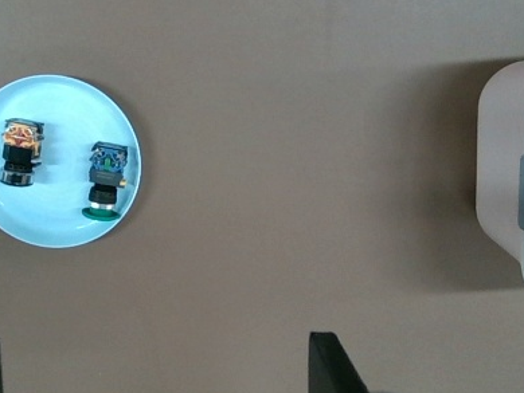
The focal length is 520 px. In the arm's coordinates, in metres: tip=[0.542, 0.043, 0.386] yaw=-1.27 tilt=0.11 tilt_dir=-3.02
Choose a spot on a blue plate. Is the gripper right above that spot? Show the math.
Blue plate: pixel (42, 215)
Going straight down, the gripper lands at: (188, 133)
Offset right in the picture ~ -0.161 m
Offset up in the picture ~ -0.086 m
Picture right, in the arm's axes = (cos(yaw), sin(yaw)) = (cos(-1.27), sin(-1.27)) = (0.296, -0.955)
Picture up, in the arm's axes = (-sin(yaw), cos(yaw)) = (0.955, 0.296)
Move = offset right * picture right + offset up * picture up = -0.161 * (0.296, -0.955) + (-0.086) * (0.955, 0.296) = (-0.130, 0.128) m
Goal = tip + move = (0.542, 0.043) + (-0.130, 0.128) = (0.412, 0.171) m
Length of the move = sqrt((-0.130)**2 + 0.128**2) = 0.182 m
Lined up (within 0.02 m)? 0.182 >= 0.02, so no
